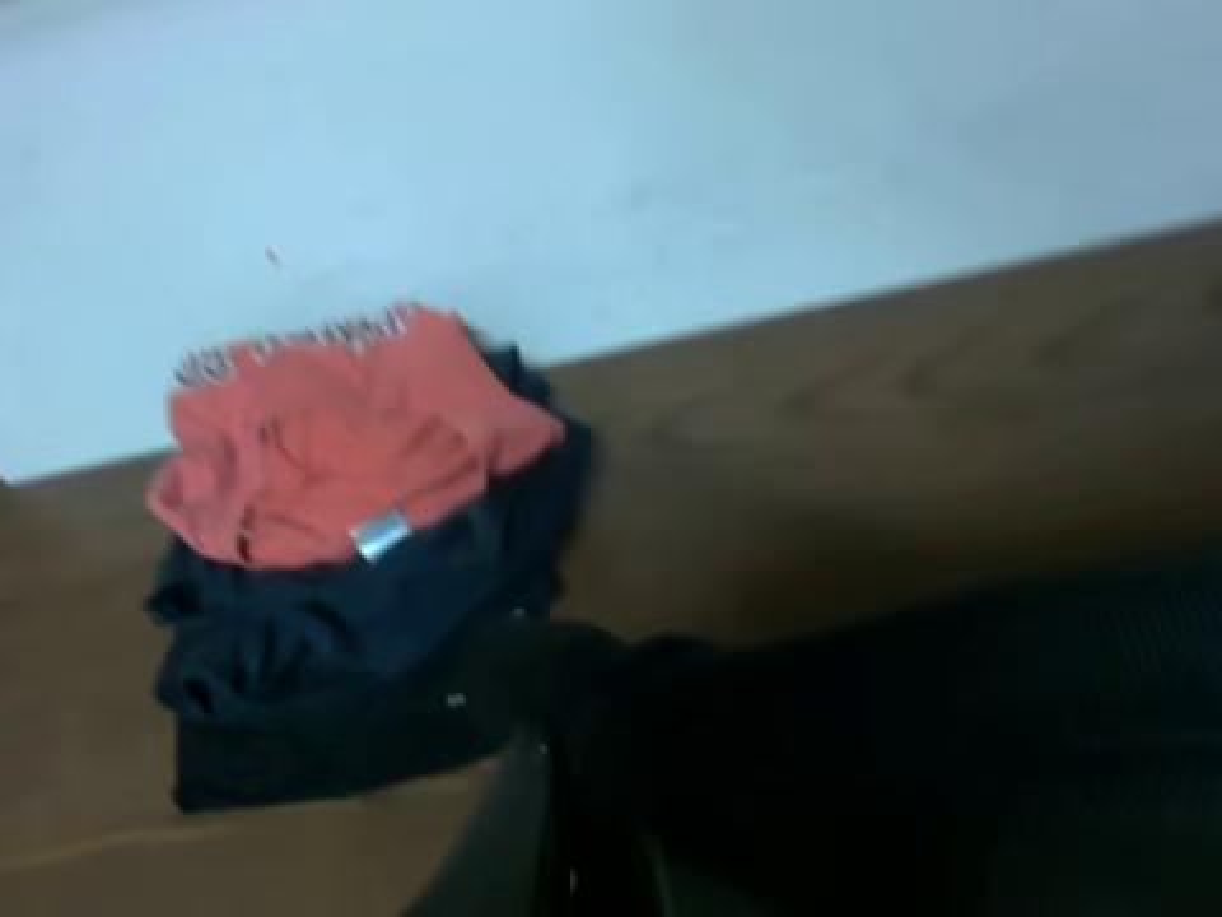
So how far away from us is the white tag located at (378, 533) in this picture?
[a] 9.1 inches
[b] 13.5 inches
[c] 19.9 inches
[c] 19.9 inches
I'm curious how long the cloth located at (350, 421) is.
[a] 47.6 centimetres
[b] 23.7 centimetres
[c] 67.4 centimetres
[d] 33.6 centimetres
[b] 23.7 centimetres
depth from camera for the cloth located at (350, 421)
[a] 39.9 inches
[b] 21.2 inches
[b] 21.2 inches
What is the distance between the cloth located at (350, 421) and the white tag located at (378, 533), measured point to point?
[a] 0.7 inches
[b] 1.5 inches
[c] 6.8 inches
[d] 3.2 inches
[d] 3.2 inches
